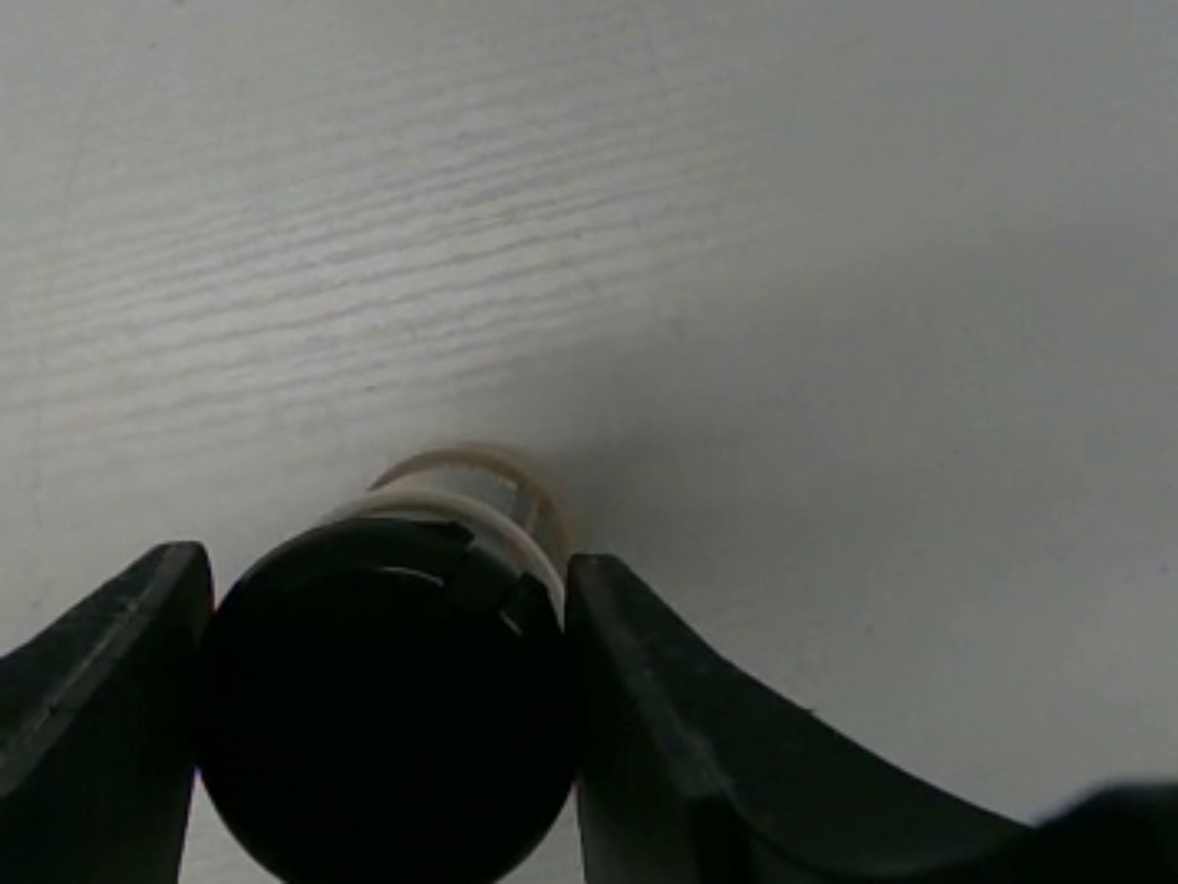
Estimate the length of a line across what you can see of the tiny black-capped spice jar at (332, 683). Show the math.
Real size ≈ 3.6 cm
Opposite edges: (199, 689), (568, 673)
Apparent size = √((568 − 199)² + (689 − 673)²) = 369 px
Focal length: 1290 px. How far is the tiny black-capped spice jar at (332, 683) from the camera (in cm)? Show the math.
Distance from the camera = focal length × real size ÷ apparent size = 1290 × 3.6 ÷ 369 = 12.6 cm
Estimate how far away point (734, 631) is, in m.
0.236
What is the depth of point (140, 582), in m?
0.130
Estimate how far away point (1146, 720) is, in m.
0.231
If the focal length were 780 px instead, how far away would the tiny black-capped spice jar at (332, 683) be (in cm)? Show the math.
Distance from the camera = focal length × real size ÷ apparent size = 780 × 3.6 ÷ 369 = 7.6 cm
